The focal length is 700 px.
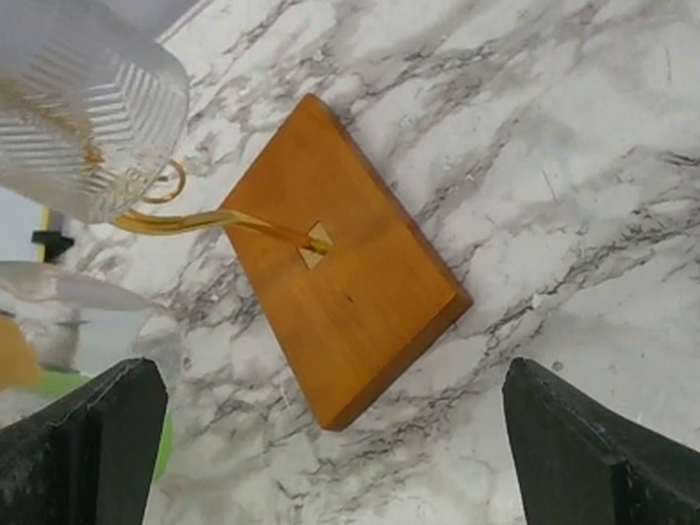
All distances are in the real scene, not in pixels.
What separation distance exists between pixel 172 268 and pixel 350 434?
0.257 m

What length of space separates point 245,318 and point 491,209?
215 mm

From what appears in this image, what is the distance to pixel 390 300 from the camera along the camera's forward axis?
41.2cm

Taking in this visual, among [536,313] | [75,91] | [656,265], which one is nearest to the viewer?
[75,91]

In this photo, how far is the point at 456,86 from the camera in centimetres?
44.8

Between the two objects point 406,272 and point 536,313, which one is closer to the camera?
point 536,313

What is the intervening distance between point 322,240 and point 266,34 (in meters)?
0.234

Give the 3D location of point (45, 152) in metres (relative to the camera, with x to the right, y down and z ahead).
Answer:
(-0.092, -0.033, 0.212)

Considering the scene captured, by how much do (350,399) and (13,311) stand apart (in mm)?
215

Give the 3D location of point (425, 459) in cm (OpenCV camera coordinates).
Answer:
(4.3, 11.2, 39.2)

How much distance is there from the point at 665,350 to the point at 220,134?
0.420 metres

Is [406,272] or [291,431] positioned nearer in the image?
[406,272]

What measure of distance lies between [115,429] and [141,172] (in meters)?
0.124

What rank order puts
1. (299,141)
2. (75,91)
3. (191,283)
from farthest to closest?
(191,283) > (299,141) > (75,91)

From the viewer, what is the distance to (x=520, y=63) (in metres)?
0.419

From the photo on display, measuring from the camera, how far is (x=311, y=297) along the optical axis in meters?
0.456

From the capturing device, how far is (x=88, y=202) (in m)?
0.231

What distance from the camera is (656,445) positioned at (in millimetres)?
92

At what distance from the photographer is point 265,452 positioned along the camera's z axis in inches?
18.85

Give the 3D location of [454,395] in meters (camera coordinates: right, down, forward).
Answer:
(0.059, 0.075, 0.390)

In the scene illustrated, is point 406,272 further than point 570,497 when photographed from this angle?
Yes

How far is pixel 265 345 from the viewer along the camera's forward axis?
507 millimetres

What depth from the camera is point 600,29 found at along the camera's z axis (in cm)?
38.8
